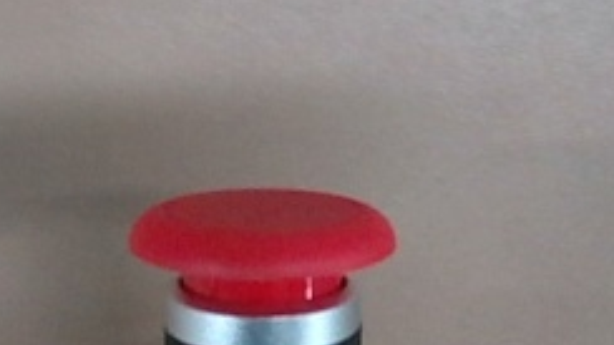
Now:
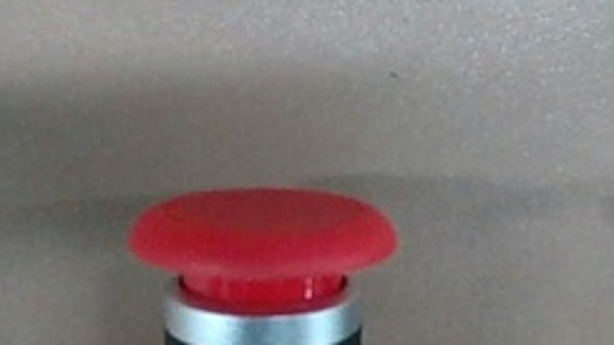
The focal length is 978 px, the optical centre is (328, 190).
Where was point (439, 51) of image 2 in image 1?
out of view
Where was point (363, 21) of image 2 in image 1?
out of view
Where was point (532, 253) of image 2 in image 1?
out of view
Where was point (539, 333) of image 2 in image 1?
out of view
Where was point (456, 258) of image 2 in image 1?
out of view
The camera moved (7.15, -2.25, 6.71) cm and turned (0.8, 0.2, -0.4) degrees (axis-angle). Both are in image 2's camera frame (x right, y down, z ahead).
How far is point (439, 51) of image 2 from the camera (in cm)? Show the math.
Same point in image 1: out of view, so can't triangulate
Depth by eye ≈ 17.3 cm
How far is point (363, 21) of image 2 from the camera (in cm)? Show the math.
Same point in image 1: out of view, so can't triangulate
Depth by eye ≈ 17.2 cm
